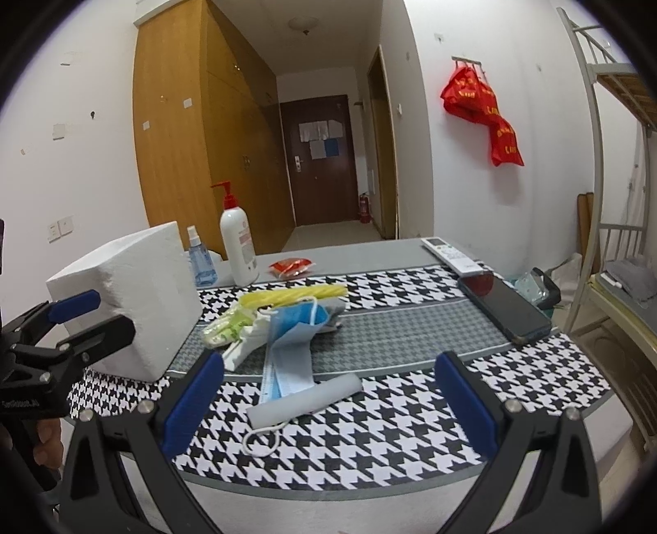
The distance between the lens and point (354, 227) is 3581 millimeters.
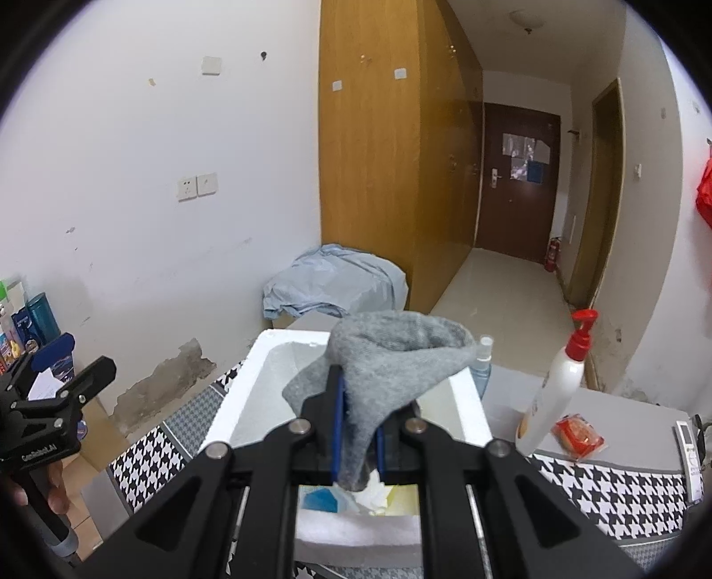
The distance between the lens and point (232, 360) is 1255 millimeters.
